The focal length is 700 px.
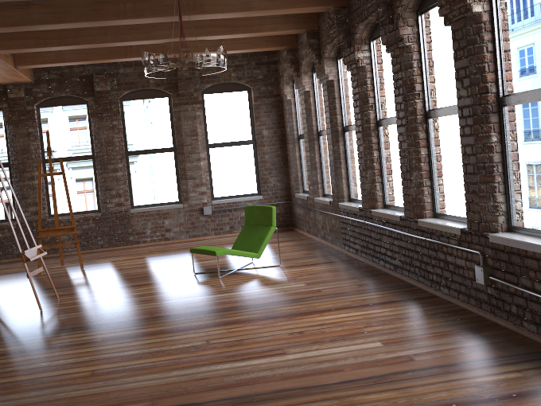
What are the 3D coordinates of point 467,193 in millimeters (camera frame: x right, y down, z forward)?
(1620, -76, 5813)

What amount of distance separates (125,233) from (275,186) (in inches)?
114

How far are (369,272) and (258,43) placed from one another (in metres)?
4.66

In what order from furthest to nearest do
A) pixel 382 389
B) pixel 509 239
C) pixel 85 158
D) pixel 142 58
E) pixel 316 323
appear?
pixel 85 158 > pixel 142 58 > pixel 316 323 > pixel 509 239 > pixel 382 389

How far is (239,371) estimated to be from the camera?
4887 mm

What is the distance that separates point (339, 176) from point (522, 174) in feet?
15.4

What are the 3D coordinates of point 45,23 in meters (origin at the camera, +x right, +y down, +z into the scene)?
(-2.49, -1.99, 7.75)

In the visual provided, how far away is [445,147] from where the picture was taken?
6.54 m

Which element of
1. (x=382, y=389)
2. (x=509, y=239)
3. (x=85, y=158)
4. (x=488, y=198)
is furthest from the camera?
(x=85, y=158)

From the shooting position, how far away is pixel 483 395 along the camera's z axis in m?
4.03

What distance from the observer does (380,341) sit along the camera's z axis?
530cm

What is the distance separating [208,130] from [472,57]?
811 cm

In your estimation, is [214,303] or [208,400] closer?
[208,400]

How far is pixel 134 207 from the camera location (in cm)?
1293

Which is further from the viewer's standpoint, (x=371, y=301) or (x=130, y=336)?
(x=371, y=301)

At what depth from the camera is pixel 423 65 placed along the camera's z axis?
6823 mm

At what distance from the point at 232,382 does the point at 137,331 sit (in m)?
1.91

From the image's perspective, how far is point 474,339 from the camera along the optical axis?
512cm

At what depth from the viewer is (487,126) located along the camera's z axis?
18.0 ft

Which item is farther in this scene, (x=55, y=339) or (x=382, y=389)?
(x=55, y=339)

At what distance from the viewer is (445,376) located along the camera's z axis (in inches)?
173

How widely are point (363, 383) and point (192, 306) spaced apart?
310 centimetres

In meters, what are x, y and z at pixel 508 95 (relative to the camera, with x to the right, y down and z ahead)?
(1.80, -0.82, 5.34)
